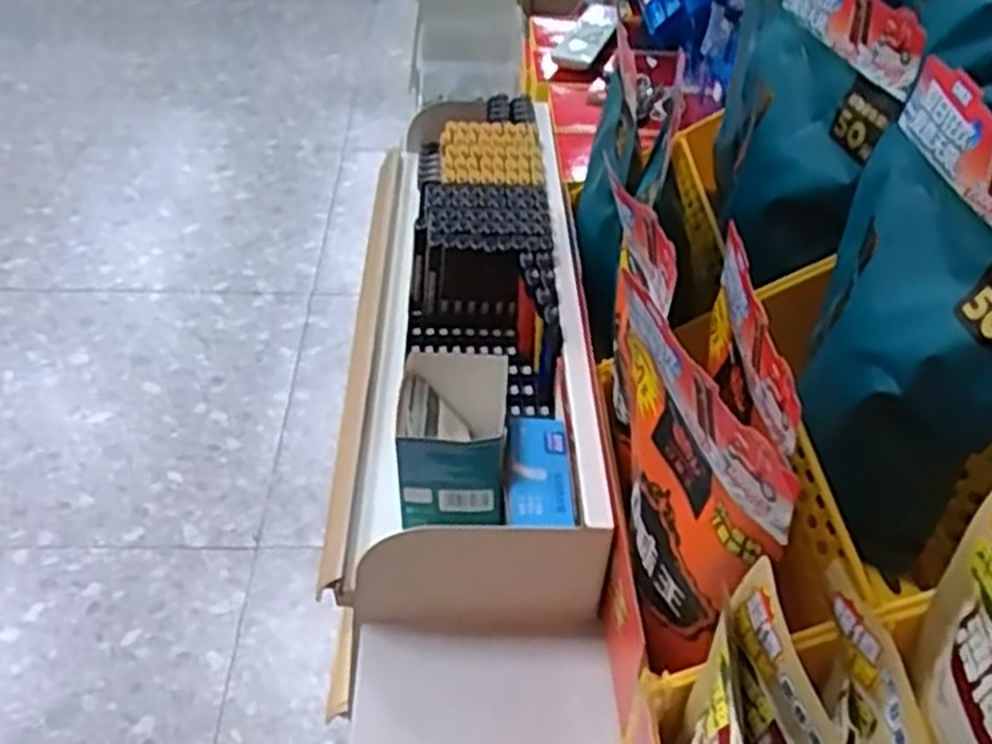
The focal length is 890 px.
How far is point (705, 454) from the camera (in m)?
0.436
